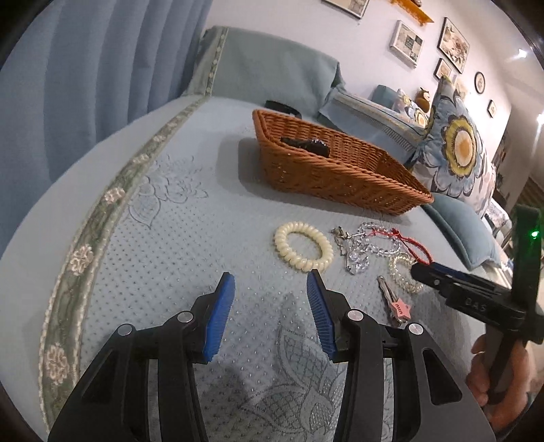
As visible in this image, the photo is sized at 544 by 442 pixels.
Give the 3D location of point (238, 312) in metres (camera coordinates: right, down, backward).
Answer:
(-0.021, 0.056, -0.123)

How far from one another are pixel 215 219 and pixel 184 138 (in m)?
0.215

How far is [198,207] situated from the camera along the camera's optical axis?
0.613ft

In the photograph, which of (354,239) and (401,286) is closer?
(401,286)

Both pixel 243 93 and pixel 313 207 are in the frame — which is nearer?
pixel 313 207

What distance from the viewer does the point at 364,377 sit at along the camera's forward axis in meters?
0.046

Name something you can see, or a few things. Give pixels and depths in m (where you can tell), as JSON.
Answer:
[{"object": "blue curtain", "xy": [85, 68]}, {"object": "hair clip", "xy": [392, 300], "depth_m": 0.158}, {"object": "cream coil bracelet", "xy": [303, 247]}, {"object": "brown wicker basket", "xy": [340, 170], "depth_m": 0.202}]

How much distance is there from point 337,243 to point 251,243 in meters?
0.088

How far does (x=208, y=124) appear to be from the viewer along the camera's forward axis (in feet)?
1.319

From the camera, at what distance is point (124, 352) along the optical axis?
50 mm

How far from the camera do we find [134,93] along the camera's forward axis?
452 millimetres

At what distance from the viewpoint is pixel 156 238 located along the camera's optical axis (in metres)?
0.148

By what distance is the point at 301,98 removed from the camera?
100.5cm

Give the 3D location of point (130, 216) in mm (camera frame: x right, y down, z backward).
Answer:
(-125, -7, -155)

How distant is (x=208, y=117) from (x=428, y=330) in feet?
1.887

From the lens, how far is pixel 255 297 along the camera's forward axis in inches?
5.35

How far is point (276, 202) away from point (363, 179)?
101 mm

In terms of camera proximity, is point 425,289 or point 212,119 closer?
point 425,289
